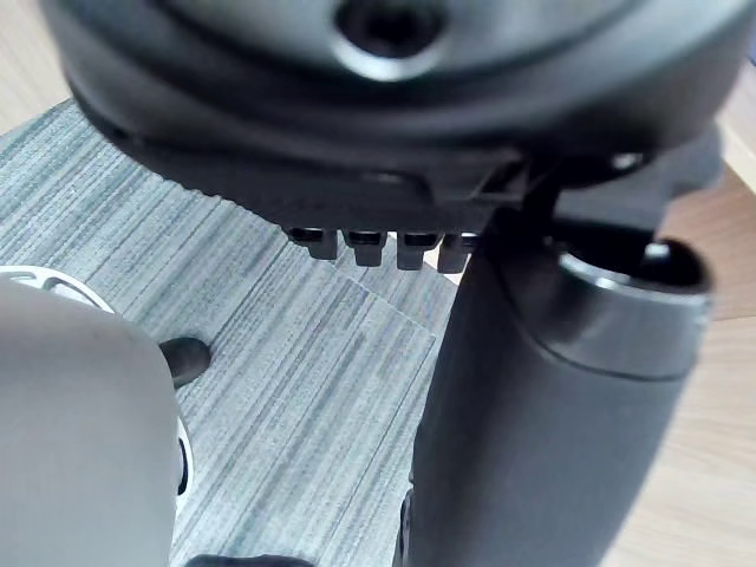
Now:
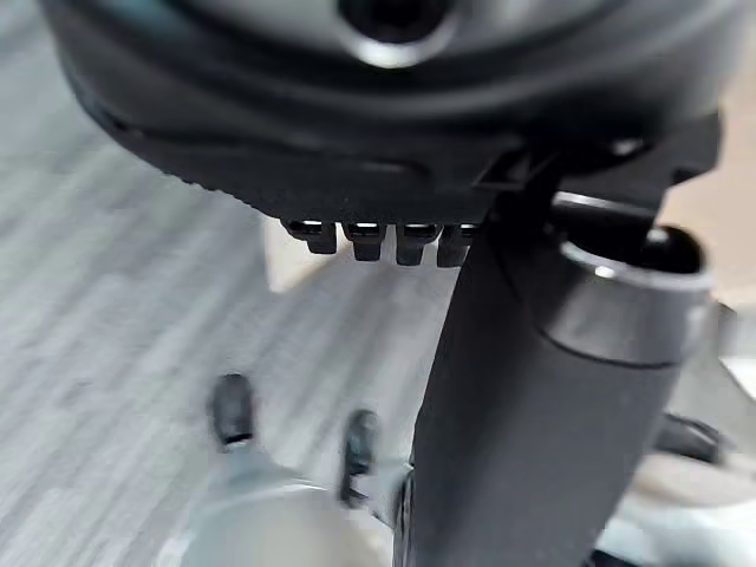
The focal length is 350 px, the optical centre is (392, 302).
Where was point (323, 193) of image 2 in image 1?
on the gripper
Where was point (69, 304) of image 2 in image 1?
out of view
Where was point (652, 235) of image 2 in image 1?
on the gripper
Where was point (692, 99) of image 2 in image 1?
on the gripper
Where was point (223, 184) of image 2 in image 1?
on the gripper
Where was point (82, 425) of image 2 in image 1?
out of view
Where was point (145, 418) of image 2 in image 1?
out of view
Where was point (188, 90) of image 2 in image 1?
on the gripper
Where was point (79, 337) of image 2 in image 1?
out of view
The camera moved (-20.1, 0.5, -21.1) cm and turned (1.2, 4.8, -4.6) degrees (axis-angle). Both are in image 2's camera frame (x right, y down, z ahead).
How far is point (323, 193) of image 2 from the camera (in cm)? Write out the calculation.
In image 1: it moves with the camera, so can't triangulate
Estimated depth ≈ 6.3 cm
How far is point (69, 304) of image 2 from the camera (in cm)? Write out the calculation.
In image 1: out of view, so can't triangulate
Estimated depth ≈ 54.4 cm
